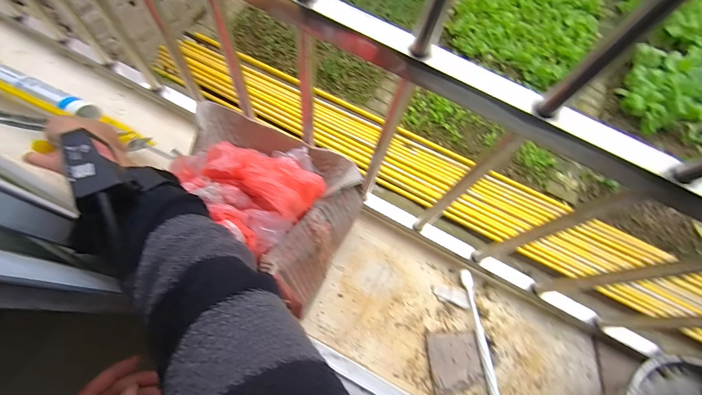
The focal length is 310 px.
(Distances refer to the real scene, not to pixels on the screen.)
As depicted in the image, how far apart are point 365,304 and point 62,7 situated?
2.131 ft

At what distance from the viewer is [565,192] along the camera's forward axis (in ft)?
7.859

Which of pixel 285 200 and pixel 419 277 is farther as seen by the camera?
pixel 419 277

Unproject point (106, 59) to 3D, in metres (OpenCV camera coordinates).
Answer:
(-0.429, -0.241, 0.544)

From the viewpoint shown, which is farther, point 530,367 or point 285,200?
point 530,367

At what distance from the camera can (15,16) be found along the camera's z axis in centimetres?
56.9

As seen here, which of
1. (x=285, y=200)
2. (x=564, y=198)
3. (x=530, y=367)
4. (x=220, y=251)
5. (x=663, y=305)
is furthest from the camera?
(x=564, y=198)

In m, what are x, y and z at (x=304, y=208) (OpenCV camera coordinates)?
(-0.057, 0.014, 0.379)

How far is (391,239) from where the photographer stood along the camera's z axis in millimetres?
515

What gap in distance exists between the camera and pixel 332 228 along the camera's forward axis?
1.341 feet

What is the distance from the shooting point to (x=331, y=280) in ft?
1.497

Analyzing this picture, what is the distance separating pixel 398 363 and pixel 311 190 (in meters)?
0.261

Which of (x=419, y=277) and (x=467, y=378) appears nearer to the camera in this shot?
(x=467, y=378)

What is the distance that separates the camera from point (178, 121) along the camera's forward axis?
1.914 feet

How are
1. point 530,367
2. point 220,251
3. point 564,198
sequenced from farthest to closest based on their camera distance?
1. point 564,198
2. point 530,367
3. point 220,251

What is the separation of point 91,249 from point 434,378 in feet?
1.360

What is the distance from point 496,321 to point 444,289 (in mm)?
92

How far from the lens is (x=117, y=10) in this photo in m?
0.430

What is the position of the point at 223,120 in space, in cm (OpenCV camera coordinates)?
(-17.1, -10.3, 41.8)

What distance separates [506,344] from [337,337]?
25.4 centimetres

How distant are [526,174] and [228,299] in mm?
2557

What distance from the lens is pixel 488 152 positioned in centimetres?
245.6

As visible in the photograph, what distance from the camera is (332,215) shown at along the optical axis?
0.405m
